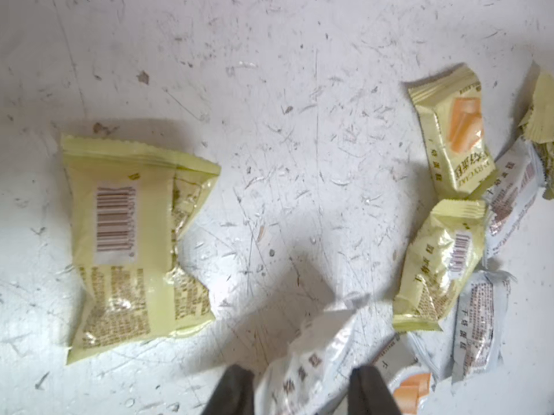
- Would rotating the camera to the left push the white packet at (484, 298) further from the centre of view?
- Yes
- To fix the centring error on the white packet at (484, 298), should the camera be rotated left or right?
- Right
